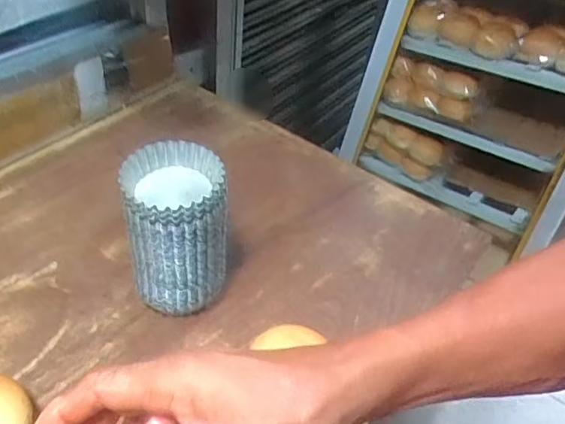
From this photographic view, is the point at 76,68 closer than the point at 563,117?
Yes

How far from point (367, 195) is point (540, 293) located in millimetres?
500

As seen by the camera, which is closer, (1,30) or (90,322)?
(90,322)

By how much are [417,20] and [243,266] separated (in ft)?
2.857

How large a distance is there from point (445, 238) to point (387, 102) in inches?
26.26

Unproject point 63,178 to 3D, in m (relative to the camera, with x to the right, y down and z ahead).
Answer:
(-0.303, -0.046, 0.767)

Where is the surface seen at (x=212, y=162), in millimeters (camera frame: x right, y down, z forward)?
(-72, -50, 566)

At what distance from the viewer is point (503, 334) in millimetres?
307

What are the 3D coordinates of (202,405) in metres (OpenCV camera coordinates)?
(-0.037, 0.091, 0.260)

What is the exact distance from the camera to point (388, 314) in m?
0.675

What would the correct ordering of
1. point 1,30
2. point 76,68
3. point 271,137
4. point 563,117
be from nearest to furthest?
point 1,30
point 76,68
point 271,137
point 563,117

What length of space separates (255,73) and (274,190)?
0.685m

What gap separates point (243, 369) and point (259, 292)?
1.315ft

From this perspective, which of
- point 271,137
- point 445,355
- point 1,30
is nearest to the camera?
point 445,355

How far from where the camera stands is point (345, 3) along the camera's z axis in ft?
5.319

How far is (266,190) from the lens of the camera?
796mm

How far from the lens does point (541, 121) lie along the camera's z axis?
1280mm

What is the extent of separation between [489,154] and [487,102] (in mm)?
129

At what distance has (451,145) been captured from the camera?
132.6 centimetres

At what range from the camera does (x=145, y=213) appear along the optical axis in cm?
51.5

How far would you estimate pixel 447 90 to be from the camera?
4.091 feet

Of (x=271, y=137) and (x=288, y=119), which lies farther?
(x=288, y=119)

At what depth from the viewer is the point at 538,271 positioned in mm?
333
